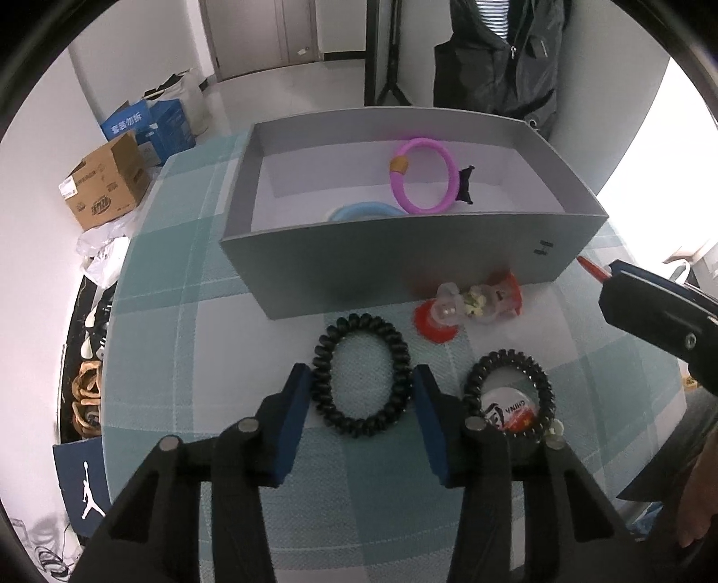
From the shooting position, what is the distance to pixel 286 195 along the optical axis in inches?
6.84

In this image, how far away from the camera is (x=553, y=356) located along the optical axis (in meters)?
0.126

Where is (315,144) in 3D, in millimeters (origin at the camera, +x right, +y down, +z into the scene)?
(-27, -98, 146)

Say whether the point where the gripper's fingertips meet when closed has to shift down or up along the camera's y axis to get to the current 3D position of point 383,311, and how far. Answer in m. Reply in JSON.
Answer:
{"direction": "up", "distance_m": 0.032}

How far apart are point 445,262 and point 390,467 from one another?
0.303 feet

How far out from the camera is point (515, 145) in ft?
0.504

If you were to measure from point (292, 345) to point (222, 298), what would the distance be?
5.2 cm

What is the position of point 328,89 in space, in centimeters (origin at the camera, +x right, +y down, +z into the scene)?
(-17.7, -120.8, 119.3)

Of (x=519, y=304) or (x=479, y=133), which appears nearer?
(x=519, y=304)

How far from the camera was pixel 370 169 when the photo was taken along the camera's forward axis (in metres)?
0.168

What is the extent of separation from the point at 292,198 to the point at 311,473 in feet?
0.533

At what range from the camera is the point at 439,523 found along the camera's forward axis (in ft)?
0.300

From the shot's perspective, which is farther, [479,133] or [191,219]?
[191,219]

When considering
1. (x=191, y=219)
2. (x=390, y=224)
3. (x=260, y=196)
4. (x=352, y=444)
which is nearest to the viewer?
(x=390, y=224)

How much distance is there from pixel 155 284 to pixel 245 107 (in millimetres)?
1528

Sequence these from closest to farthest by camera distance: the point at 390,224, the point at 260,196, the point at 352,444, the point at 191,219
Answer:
the point at 390,224 → the point at 352,444 → the point at 260,196 → the point at 191,219

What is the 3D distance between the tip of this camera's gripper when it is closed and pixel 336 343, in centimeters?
2.0

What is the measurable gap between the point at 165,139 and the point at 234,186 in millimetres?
1126

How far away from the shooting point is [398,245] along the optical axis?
98 millimetres

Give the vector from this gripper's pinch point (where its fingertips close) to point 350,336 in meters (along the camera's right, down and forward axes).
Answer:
(-0.004, -0.020, 0.003)

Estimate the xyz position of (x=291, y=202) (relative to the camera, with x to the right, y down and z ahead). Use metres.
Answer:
(-0.046, -0.068, 0.171)

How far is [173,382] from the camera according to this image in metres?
0.119

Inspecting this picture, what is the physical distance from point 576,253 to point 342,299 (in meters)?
0.136

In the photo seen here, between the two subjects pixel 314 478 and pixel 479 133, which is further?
pixel 479 133

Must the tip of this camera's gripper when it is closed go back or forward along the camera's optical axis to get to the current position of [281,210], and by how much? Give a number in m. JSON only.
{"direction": "forward", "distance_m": 0.037}

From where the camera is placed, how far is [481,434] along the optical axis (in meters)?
0.069

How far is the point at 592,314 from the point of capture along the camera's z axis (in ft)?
0.452
